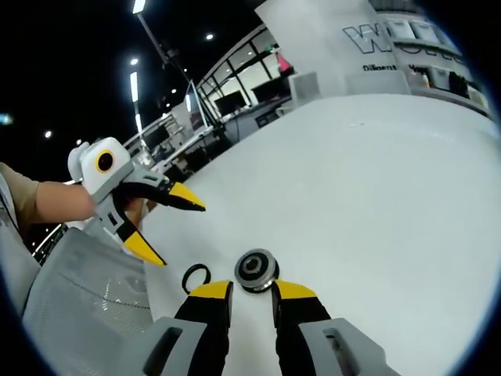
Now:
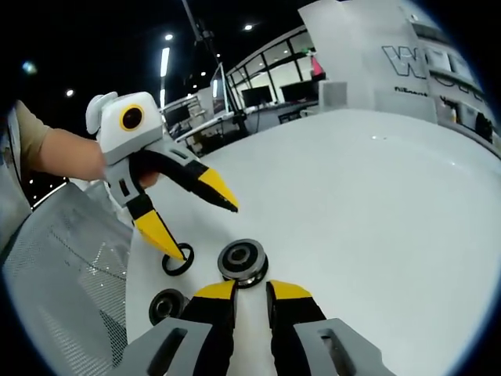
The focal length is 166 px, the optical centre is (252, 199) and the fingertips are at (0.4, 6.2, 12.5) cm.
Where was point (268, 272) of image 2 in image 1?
[280, 276]
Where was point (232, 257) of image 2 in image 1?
[246, 267]
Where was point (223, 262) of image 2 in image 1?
[239, 273]
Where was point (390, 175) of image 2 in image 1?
[373, 160]
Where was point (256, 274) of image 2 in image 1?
[270, 280]
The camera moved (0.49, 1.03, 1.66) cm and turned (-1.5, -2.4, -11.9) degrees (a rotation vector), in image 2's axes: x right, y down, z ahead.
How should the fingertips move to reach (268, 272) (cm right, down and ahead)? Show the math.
Same point in image 1: (280, 276)
Lens distortion: small
Corrected for the turn = (280, 276) rotated by (1.5, 2.4, 11.9) degrees = (271, 276)
Shift in y = 276 - 272 = 4 px, too small to triangulate
Depth by eye: about 13.3 cm
Right of the camera: about 1.4 cm
Down from the camera: about 6.4 cm
From the fingertips = (right, down, depth) - fingertips = (1.4, 6.4, 13.3) - (0.4, 6.2, 12.5) = (1.0, 0.2, 0.8) cm
If I closed now, would that point be between the fingertips? maybe
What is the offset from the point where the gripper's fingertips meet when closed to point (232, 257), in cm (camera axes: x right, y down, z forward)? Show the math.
Same point in image 1: (246, 267)
Lens distortion: small
Corrected for the turn = (246, 267) rotated by (1.5, 2.4, 11.9) degrees = (240, 260)
Shift in x = 240 - 232 = 8 px, too small to triangulate
Depth by eye: about 13.4 cm
Right of the camera: about -1.7 cm
Down from the camera: about 4.9 cm
From the fingertips = (right, down, depth) - fingertips = (-1.7, 4.9, 13.4) - (0.4, 6.2, 12.5) = (-2.1, -1.3, 0.9) cm
If I closed now, would that point be between the fingertips? maybe
